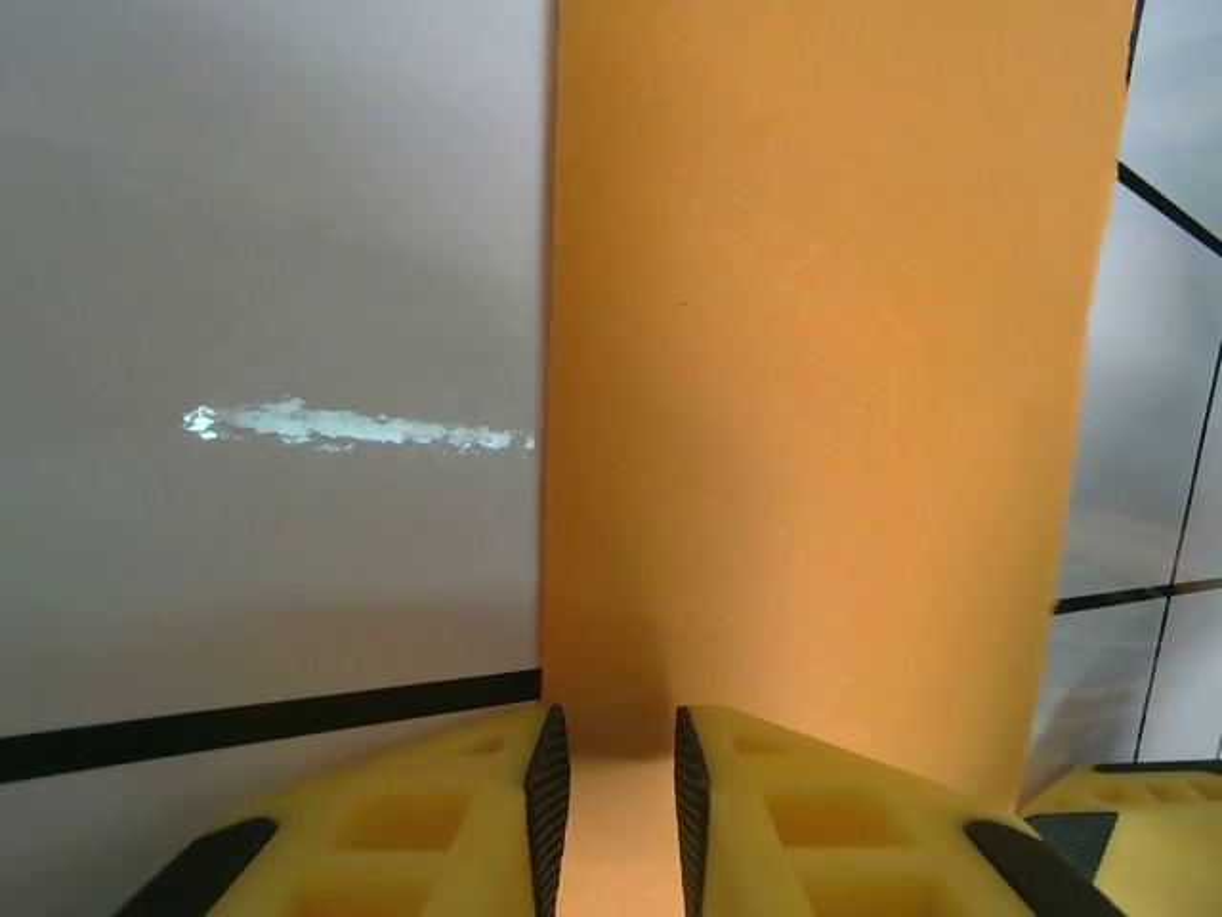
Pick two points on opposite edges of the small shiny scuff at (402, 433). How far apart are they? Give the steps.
True size ≈ 3.5 cm
Endpoints: (184, 413), (534, 445)
Size in the image = √((534 − 184)² + (445 − 413)²) = 351 px
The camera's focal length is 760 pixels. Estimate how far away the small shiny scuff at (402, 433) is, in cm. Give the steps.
Depth = focal length × true size ÷ size in the image = 760 × 3.5 ÷ 351 = 7.6 cm
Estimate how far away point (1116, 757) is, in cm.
22.6
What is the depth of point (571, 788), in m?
0.098
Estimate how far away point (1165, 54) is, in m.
0.170
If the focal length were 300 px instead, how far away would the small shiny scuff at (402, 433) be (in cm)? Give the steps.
Depth = focal length × true size ÷ size in the image = 300 × 3.5 ÷ 351 = 3.0 cm
